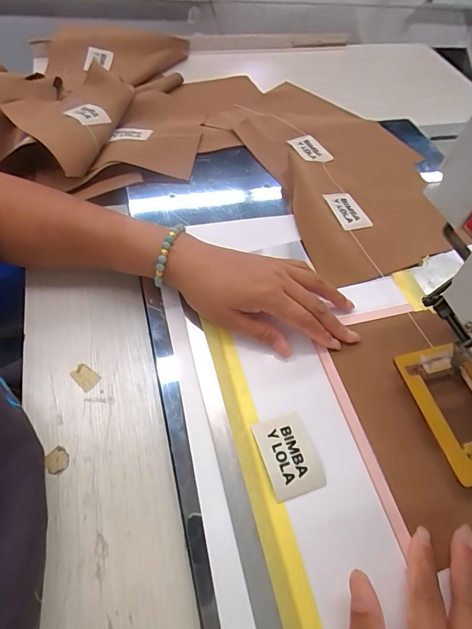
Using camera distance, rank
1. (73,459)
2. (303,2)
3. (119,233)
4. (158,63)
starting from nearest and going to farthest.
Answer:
(73,459) < (119,233) < (158,63) < (303,2)

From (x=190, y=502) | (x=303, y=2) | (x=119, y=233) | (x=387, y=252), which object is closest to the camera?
(x=190, y=502)

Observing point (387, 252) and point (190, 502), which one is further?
point (387, 252)

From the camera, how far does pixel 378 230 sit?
0.409m

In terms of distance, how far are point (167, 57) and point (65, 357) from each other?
1.872 ft

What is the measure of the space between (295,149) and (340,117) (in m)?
0.165

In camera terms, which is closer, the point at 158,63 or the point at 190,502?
the point at 190,502

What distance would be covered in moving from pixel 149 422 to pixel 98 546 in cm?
9.2

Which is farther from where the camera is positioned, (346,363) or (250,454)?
(346,363)

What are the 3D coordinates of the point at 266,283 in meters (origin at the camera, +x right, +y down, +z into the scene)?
(0.026, -0.027, 0.294)

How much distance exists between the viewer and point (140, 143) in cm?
45.3

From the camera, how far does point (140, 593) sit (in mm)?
236

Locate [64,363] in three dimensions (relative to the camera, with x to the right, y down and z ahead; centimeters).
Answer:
(-15.6, 4.5, 31.5)

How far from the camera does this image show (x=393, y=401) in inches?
11.88

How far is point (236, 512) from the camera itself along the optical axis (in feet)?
0.810

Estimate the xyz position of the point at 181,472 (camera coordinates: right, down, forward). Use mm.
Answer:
(-41, 119, 261)

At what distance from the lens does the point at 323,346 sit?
31.6cm

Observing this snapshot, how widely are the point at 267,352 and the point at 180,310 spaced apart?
9.2 cm

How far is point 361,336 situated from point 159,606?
0.265 metres

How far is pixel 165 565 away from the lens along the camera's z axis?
24.5cm

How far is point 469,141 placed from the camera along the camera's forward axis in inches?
8.71

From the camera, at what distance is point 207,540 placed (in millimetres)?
238
